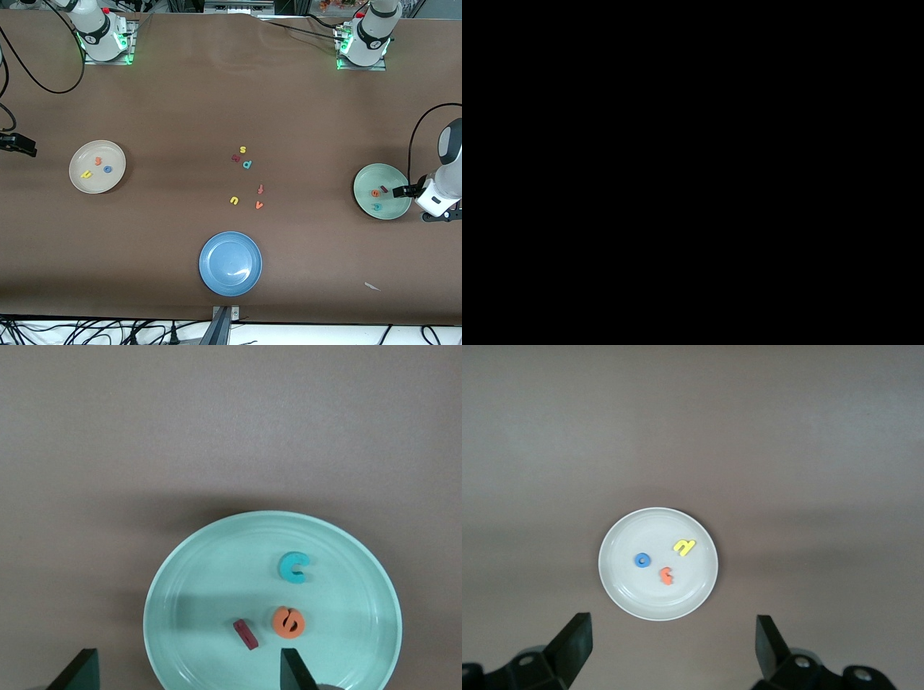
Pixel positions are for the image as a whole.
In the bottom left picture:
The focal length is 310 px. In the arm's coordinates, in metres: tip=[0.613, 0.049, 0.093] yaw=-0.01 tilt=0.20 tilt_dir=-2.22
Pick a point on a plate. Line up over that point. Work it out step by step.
Plate: at (191, 583)
Going straight down, the gripper lands at: (211, 586)
Offset right in the image ≈ -0.015 m
Offset up in the image ≈ 0.003 m
Image right, in the arm's axes = (cos(yaw), sin(yaw)) = (cos(-0.01), sin(-0.01)) = (1.000, -0.010)
Image up, in the arm's axes = (-sin(yaw), cos(yaw)) = (0.010, 1.000)
Move = offset right * image right + offset up * image up = -0.015 * (1.000, -0.010) + 0.003 * (0.010, 1.000) = (-0.015, 0.003) m
Target = tip + move = (0.613, 0.049) + (-0.015, 0.003) = (0.598, 0.052) m
Length of the move = sqrt((-0.015)^2 + 0.003^2) = 0.015 m
Lined up to begin with (within 0.02 m)? 0.015 < 0.02, so yes
